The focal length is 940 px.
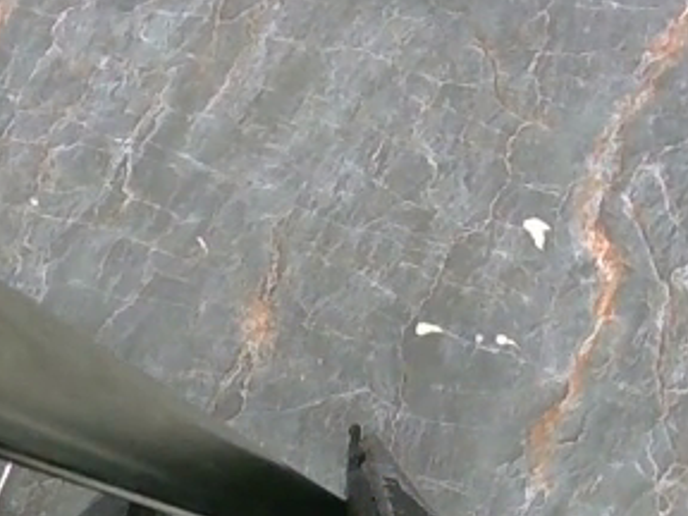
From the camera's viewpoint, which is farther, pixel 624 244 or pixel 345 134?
pixel 345 134

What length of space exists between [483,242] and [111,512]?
21.9cm

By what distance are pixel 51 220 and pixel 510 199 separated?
0.544 ft

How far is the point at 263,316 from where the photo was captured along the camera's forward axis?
0.314 metres

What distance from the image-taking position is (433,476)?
0.283 meters

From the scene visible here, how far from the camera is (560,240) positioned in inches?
12.04

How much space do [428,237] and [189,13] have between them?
0.135m

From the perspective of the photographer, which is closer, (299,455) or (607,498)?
(607,498)

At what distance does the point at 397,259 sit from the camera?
1.028ft

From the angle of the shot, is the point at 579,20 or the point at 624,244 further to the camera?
the point at 579,20

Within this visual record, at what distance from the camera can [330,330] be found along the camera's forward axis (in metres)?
0.307

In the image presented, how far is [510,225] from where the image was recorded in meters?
0.311

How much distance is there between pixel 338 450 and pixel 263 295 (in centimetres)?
6.0

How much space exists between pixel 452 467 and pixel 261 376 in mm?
69

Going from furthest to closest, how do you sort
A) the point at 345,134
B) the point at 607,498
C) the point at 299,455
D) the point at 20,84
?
the point at 20,84, the point at 345,134, the point at 299,455, the point at 607,498

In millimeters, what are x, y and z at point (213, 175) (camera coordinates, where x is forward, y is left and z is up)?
(339, 47, 29)

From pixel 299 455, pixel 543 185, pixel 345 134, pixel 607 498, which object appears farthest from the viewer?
pixel 345 134

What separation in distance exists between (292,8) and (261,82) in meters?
0.032

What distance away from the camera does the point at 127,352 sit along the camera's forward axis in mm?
319

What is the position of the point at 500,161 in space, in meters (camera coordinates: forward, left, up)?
(0.321, -0.051, 0.031)

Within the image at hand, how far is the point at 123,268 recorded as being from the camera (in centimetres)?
33.1

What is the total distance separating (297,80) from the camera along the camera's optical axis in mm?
348

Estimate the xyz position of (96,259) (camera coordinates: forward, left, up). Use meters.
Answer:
(0.334, 0.090, -0.001)
